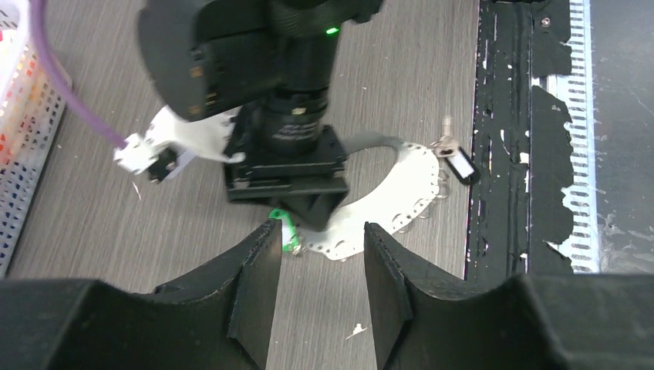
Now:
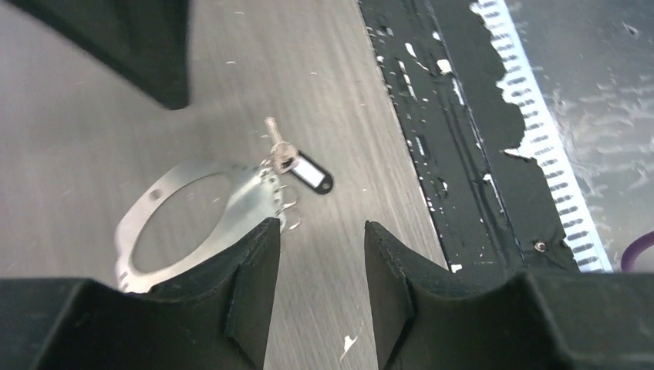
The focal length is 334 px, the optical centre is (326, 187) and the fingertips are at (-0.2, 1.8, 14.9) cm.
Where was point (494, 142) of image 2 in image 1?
[541, 231]
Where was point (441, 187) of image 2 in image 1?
[483, 246]
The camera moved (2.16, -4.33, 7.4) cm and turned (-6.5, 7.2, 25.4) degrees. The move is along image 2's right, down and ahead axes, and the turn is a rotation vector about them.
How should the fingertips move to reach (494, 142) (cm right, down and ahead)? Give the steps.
Match in image 1: (541, 231)
Lens distortion: small
Without the rotation = (541, 231) rotated by (6.5, -7.2, -25.4) degrees = (478, 111)
Shift in y = 111 - 142 = -31 px
Pixels from centre = 111 - 187 = -76 px
Depth = (focal length * move down - pixels from centre * move ahead) / shift = (334 * (-4.33) - (-76) * 7.4) / (-31) = (-1446.22 - (-562.4)) / (-31) = -883.82 / (-31) = 28.5 cm
Right of the camera = (x - centre x) * depth / focal length = (494 - 326) * 28.5 / 334 = 14.3 cm
Down from the camera = (y - centre y) * depth / focal length = (142 - 187) * 28.5 / 334 = -3.8 cm
From the fingertips = (right, down, depth) - fingertips = (14.3, -3.8, 28.5) - (-0.2, 1.8, 14.9) = (14.5, -5.6, 13.6) cm
Would the fingertips close on that exact spot? no
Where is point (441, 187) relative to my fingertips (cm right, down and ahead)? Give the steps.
Match in image 1: (483, 246)
Lens distortion: small
Without the rotation = (483, 246) rotated by (6.5, -7.2, -25.4) degrees = (437, 147)
Shift in y = 147 - 187 = -40 px
Pixels from centre = 147 - 187 = -40 px
Depth = (focal length * move down - pixels from centre * move ahead) / shift = (334 * (-4.33) - (-40) * 7.4) / (-40) = (-1446.22 - (-296)) / (-40) = -1150.22 / (-40) = 28.8 cm
Right of the camera = (x - centre x) * depth / focal length = (441 - 326) * 28.8 / 334 = 9.9 cm
Down from the camera = (y - centre y) * depth / focal length = (187 - 187) * 28.8 / 334 = 0.0 cm
From the fingertips = (right, down, depth) - fingertips = (9.9, 0.0, 28.8) - (-0.2, 1.8, 14.9) = (10.1, -1.8, 13.9) cm
Would the fingertips close on that exact spot? no
